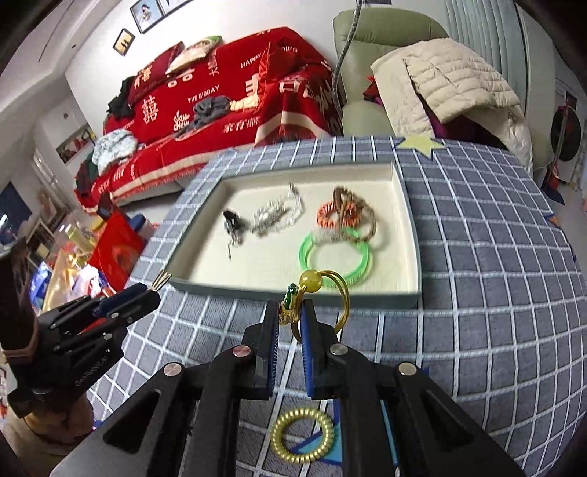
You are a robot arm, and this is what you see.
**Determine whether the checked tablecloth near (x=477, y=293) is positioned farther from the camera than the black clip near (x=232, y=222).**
No.

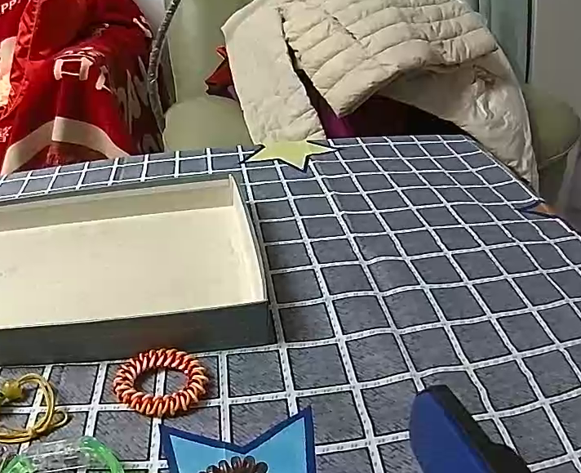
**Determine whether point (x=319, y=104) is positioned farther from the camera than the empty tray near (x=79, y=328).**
Yes.

